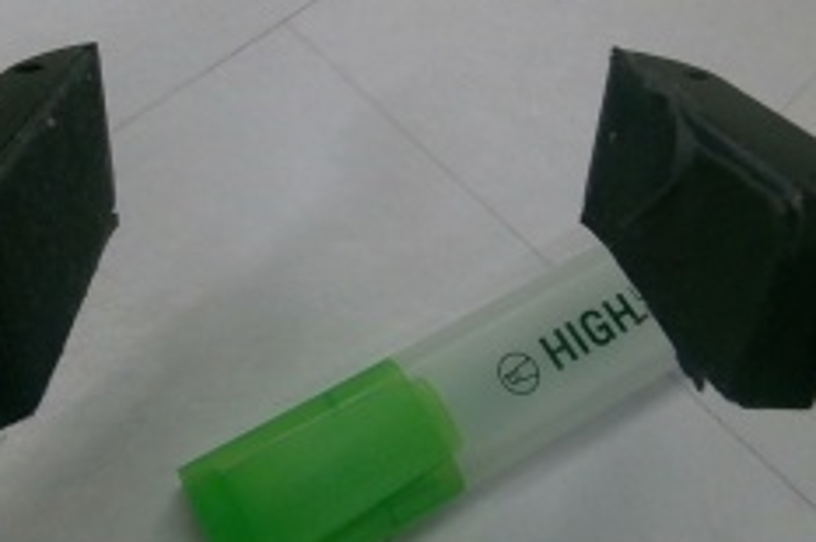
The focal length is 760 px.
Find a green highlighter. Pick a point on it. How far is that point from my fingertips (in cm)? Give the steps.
Where the fingertips would meet: at (335, 138), depth ~ 10.8 cm
Green highlighter: at (323, 480), depth ~ 12.0 cm
Ahead = object depth - fingertip depth = 12.0 - 10.8 = 1.2 cm
Right of the fingertips ~ -0.1 cm
Down from the fingertips ~ 5.3 cm
Distance = sqrt(ahead**2 + right**2 + down**2) = sqrt(1.2**2 + (-0.1)**2 + 5.3**2) = 5.4 cm
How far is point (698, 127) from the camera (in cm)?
8.6
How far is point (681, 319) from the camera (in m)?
0.091
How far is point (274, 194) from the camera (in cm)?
15.9
